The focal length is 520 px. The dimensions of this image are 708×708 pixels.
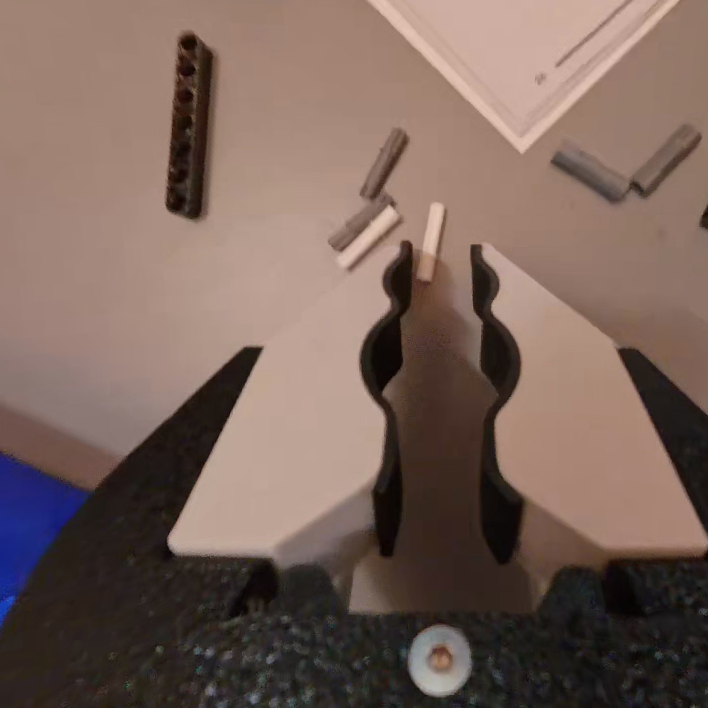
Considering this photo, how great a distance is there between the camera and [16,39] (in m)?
0.177

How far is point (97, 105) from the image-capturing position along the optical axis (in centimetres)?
17.4

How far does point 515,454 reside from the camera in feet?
0.244

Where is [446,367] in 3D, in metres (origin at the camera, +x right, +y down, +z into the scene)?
(0.031, 0.004, 0.159)

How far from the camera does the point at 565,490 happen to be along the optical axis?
0.225 ft

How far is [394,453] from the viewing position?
0.078 meters

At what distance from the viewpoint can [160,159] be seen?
171 millimetres

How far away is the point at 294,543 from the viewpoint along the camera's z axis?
0.226 ft

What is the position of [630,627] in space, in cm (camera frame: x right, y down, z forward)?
(2.9, 2.8, 5.1)

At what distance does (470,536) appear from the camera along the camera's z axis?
16.2cm

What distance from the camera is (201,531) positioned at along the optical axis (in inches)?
2.84
